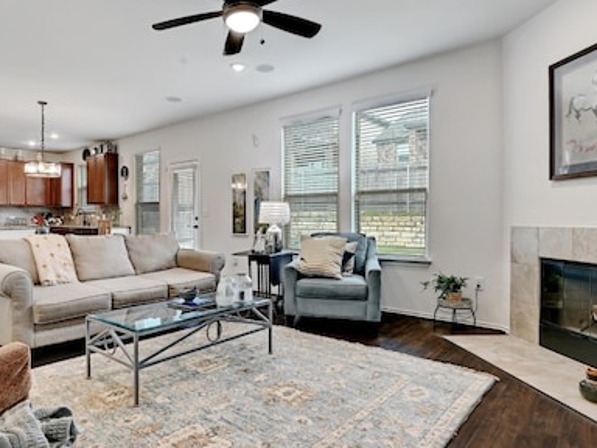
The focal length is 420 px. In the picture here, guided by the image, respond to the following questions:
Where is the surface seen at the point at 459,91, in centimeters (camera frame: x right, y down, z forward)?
(151, -129, 435)

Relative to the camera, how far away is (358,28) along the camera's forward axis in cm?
367

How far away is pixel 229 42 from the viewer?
117 inches

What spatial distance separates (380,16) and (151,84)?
8.98ft

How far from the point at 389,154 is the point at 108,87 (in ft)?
11.2

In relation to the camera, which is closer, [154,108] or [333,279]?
[333,279]

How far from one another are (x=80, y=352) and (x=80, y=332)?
0.52ft

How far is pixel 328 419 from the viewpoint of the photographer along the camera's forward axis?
7.38 ft

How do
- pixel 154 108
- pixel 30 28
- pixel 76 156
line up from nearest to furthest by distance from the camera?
pixel 30 28 → pixel 154 108 → pixel 76 156

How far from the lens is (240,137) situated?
601 cm

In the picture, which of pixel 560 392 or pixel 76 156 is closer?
pixel 560 392

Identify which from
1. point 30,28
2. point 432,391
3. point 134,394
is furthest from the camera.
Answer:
point 30,28

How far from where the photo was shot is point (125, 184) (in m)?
7.81

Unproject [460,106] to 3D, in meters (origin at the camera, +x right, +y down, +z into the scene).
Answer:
(1.52, -1.14, 4.34)

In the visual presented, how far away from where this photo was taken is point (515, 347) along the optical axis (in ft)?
12.0

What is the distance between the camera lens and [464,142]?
434 cm

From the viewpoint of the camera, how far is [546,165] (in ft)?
12.1

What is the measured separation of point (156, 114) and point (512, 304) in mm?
5166

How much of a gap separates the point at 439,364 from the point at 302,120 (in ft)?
11.0

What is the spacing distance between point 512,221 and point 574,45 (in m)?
1.45

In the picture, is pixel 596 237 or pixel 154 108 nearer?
pixel 596 237

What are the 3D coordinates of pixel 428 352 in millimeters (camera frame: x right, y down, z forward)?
(974, 1002, 3458)

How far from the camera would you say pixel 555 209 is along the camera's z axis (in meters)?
3.63
